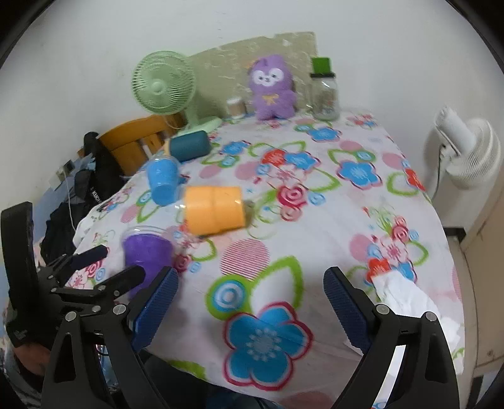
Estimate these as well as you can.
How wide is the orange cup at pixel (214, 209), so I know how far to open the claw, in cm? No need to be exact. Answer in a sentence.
To grasp the orange cup at pixel (214, 209), the gripper must open about 7 cm.

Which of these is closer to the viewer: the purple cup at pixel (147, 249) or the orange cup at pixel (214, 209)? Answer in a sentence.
Comparing the purple cup at pixel (147, 249) and the orange cup at pixel (214, 209), the smaller distance from the camera belongs to the purple cup.

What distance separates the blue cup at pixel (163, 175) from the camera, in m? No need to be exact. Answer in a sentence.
The depth of the blue cup at pixel (163, 175) is 0.33 m.

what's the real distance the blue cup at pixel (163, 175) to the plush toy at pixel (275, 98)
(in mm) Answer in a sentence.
The plush toy at pixel (275, 98) lies at a distance from the blue cup at pixel (163, 175) of about 395 mm.

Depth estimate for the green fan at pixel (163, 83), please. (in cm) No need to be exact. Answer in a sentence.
The green fan at pixel (163, 83) lies at roughly 41 cm from the camera.

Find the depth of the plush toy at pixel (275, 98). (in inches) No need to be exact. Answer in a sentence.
The camera sees the plush toy at pixel (275, 98) at a depth of 19 in.

